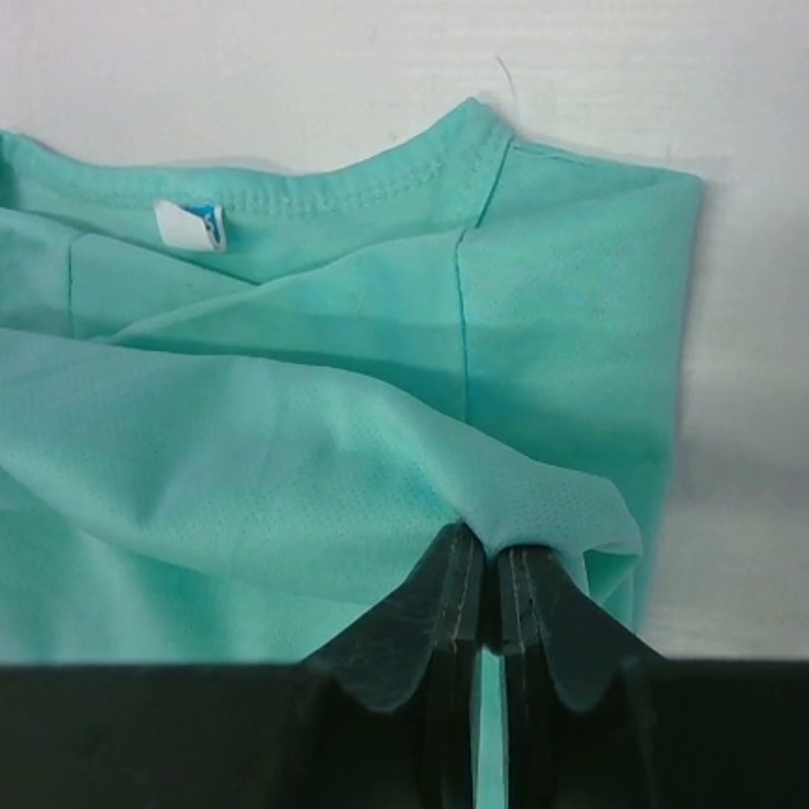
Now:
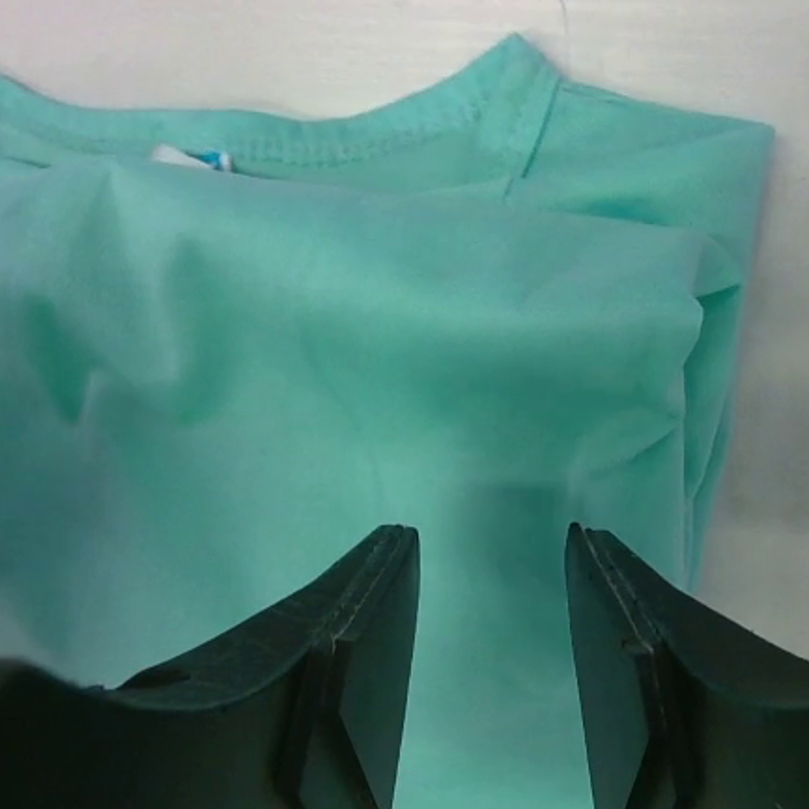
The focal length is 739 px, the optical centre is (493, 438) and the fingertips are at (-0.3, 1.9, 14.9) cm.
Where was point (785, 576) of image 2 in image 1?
[738, 556]
